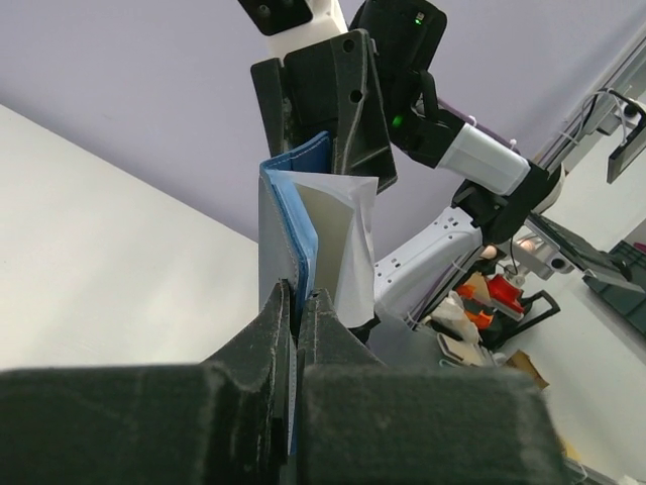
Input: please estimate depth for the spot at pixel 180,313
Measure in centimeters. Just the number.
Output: 56.4
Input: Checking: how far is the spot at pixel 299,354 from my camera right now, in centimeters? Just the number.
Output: 8.4
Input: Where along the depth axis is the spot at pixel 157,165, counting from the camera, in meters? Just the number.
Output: 0.812
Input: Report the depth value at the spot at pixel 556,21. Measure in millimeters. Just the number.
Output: 685
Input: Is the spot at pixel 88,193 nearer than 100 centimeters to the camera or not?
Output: yes
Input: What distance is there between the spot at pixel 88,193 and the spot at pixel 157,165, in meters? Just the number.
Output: 0.175
